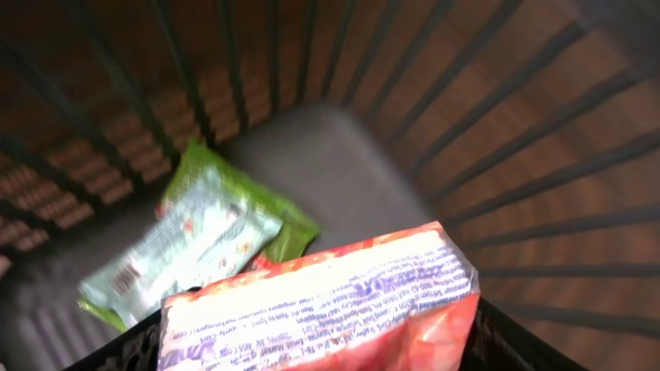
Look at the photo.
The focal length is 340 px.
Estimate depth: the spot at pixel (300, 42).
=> 0.261 metres
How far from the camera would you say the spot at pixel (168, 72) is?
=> 0.208 metres
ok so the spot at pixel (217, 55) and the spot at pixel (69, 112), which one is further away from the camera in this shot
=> The spot at pixel (217, 55)
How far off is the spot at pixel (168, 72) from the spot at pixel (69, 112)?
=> 0.059 metres
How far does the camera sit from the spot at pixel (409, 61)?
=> 0.251 metres
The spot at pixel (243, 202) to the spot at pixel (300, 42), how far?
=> 0.136 metres
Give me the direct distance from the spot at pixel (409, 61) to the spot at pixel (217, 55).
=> 0.138 metres
